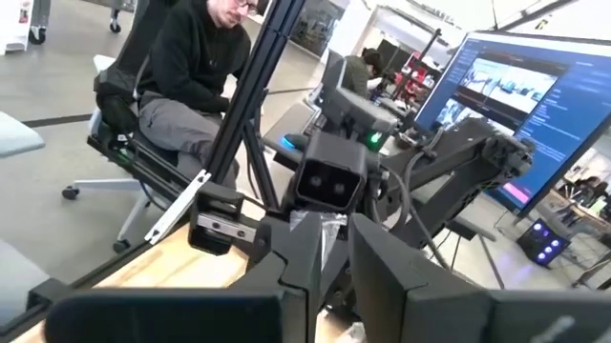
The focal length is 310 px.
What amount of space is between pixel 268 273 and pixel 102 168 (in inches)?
81.23

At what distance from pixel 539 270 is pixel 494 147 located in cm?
467.0

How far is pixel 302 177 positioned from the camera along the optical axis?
22.6cm

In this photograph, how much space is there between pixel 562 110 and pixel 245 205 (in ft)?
2.519

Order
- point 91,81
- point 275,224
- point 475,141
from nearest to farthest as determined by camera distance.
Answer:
point 275,224
point 475,141
point 91,81

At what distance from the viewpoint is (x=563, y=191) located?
439.1 centimetres

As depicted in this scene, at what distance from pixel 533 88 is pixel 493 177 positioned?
1.843 feet

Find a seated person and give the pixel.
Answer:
(191,66)

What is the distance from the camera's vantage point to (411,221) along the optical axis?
0.485 m

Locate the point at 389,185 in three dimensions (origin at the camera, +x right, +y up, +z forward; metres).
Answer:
(0.092, -0.014, 0.340)

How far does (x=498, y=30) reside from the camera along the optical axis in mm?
1011

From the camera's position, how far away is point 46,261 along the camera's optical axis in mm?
1210

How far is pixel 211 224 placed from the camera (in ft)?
0.774

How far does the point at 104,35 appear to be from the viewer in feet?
11.211

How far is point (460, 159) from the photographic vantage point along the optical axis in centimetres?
38.4

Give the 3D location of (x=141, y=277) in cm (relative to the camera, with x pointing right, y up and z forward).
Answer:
(-24.2, -15.6, 45.7)

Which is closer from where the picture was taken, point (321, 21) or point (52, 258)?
point (52, 258)

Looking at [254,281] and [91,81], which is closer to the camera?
[254,281]
